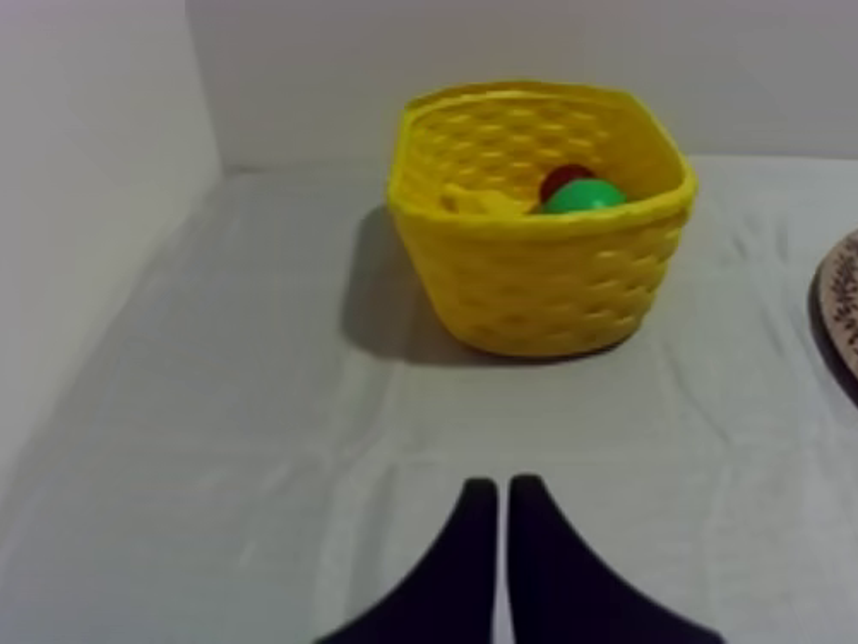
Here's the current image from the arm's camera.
Estimate the basket at (x=540, y=283)'s real width, not how big it looks in the image. Measure in centimetres. Return JSON.
Answer: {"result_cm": 16.5}
